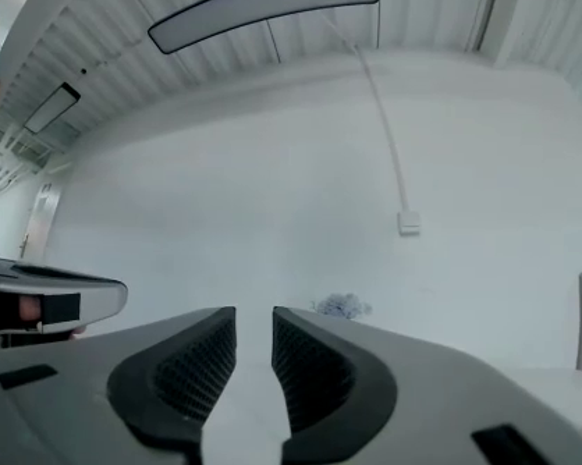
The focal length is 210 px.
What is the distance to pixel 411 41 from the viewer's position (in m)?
1.090

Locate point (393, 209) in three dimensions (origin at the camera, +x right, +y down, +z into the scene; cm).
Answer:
(44.9, -9.1, 89.5)

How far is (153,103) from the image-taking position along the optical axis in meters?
1.519

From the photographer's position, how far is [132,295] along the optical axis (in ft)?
3.302

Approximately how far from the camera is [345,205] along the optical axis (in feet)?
3.084

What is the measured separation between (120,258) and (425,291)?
5.394ft

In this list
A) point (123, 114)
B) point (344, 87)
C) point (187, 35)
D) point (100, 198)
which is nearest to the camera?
point (187, 35)

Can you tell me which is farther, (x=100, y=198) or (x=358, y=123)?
(x=100, y=198)

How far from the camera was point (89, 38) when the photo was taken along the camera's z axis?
0.730 m

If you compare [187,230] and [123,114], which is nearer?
[187,230]

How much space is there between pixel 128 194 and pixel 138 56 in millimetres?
1157

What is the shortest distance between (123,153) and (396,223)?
81.51 inches

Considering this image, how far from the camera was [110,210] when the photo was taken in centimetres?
122.8

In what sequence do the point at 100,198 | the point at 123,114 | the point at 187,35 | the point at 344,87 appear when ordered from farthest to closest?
the point at 123,114, the point at 100,198, the point at 344,87, the point at 187,35

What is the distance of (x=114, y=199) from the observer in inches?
49.17

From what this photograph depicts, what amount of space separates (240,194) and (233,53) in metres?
1.164

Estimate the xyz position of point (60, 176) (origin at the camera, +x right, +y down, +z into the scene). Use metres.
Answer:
(-2.878, -0.617, 1.638)

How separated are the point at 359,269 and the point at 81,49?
2.527 m

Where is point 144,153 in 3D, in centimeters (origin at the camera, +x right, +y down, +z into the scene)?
(-114.2, -59.9, 132.0)

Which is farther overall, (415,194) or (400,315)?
(415,194)

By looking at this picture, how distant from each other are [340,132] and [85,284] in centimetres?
116.9

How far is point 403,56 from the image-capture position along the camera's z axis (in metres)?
1.125

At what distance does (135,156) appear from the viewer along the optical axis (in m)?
1.334
